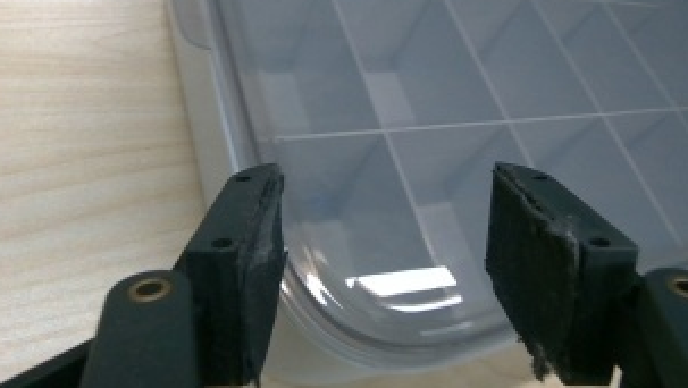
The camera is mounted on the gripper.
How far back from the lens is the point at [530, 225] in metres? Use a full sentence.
The distance between the lens and the point at [530, 225] is 0.084 meters.

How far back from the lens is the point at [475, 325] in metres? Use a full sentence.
The distance between the lens and the point at [475, 325] is 0.118 meters.

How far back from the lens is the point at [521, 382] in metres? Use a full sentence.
The distance between the lens and the point at [521, 382] is 0.223 meters.

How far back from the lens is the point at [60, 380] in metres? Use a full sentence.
The distance between the lens and the point at [60, 380] is 0.064 meters.

